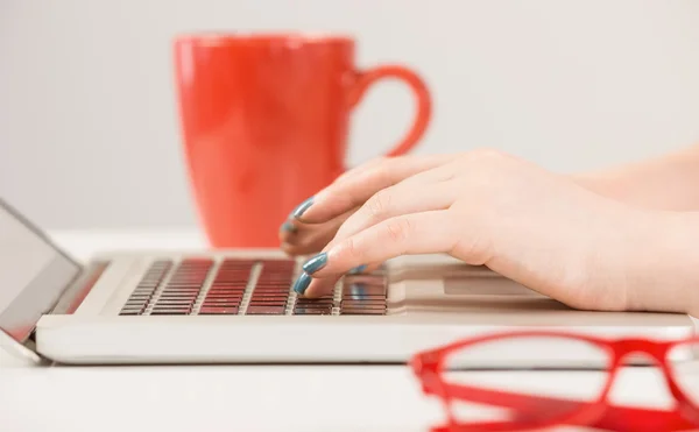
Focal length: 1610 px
Prompt: I'm about to grab the mug handle. How wide is it (centimetres)?
Response: 3.7 centimetres.

Prompt: Any idea how wide the red mug is (centimetres)?
Response: 9.3 centimetres.

Prompt: What is the distance between the camera and the mug handle (centimetres)?
Response: 79.3 centimetres.

Prompt: Judging from the image, how far is the red mug at column 269, row 125 from the mug handle at column 416, row 89 (centimetres)?
Response: 8.2 centimetres.

